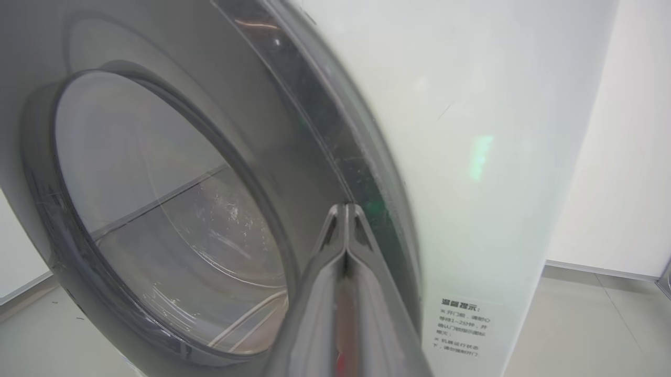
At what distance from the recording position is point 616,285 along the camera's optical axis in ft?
1.960

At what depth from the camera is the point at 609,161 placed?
1.630 feet

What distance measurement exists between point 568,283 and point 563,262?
72 millimetres

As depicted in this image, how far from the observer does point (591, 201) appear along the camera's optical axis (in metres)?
0.543

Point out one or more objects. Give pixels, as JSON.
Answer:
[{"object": "door", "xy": [293, 131]}]

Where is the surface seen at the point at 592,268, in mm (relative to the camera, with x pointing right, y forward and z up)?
(643, 607, -207)

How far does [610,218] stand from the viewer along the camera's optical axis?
1.777 feet

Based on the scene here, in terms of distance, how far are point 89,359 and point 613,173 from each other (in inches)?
46.88

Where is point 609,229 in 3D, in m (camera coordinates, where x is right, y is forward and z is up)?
(0.625, 0.551, -0.100)

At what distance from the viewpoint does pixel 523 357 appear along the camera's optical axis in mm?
564

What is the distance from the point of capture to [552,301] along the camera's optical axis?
28.06 inches

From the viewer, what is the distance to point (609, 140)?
1.582 feet

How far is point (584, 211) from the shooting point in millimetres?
558

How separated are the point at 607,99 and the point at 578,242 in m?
0.334

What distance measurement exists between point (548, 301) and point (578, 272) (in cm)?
14.4
